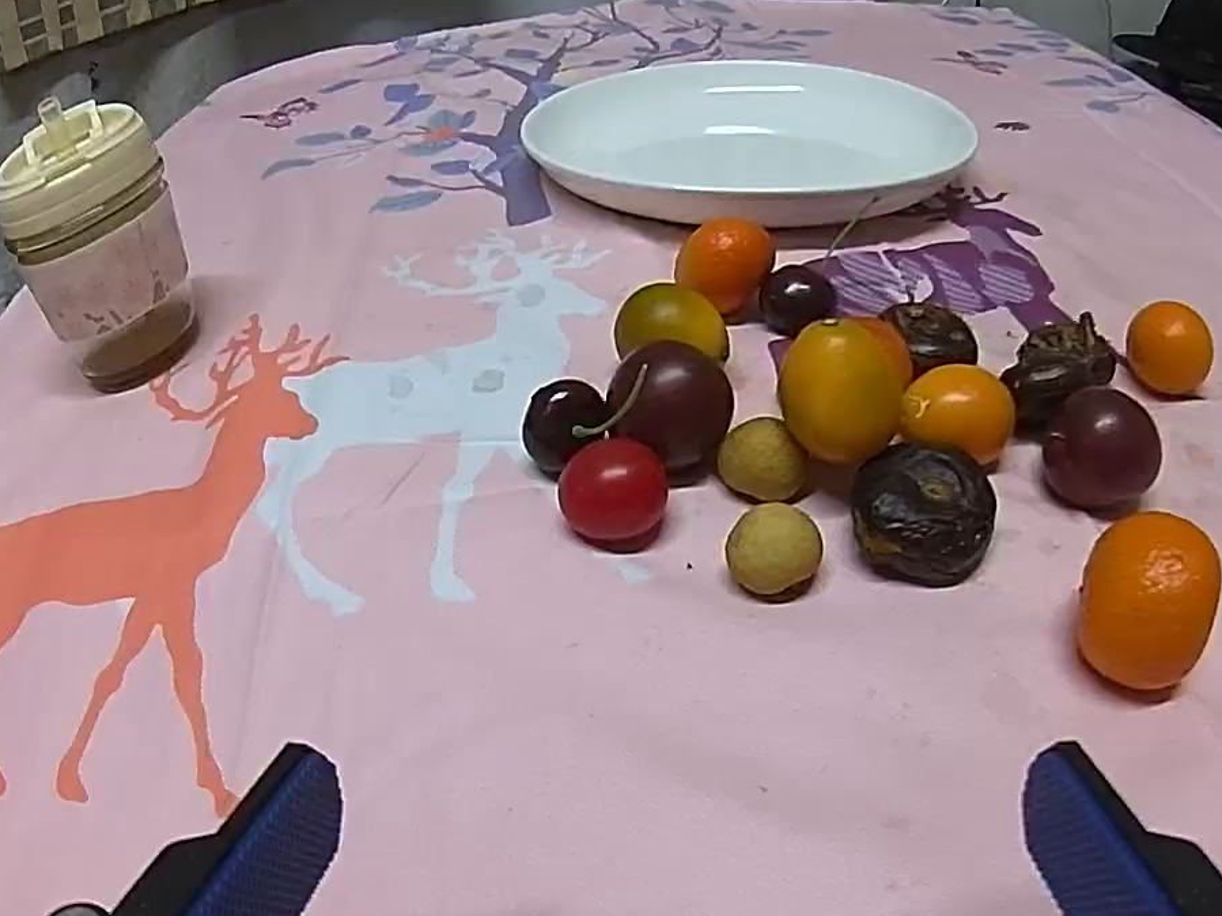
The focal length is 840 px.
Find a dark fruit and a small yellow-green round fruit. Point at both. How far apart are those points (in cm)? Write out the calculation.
Dark fruit: pixel (922, 506), depth ≈ 22.5 cm
Small yellow-green round fruit: pixel (771, 549), depth ≈ 22.1 cm
Offset in the image plane ≈ 4.4 cm
Depth offset = 22.5 - 22.1 = 0.4 cm
Total distance = √(offset in the image plane² + depth offset²) = √(4.4² + 0.4²) = 4.4 cm
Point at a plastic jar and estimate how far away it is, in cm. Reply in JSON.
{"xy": [83, 200], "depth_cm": 25.8}
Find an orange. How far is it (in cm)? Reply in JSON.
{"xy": [1149, 598], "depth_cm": 17.9}
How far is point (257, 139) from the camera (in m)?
0.545
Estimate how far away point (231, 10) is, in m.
0.972
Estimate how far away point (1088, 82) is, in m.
0.587
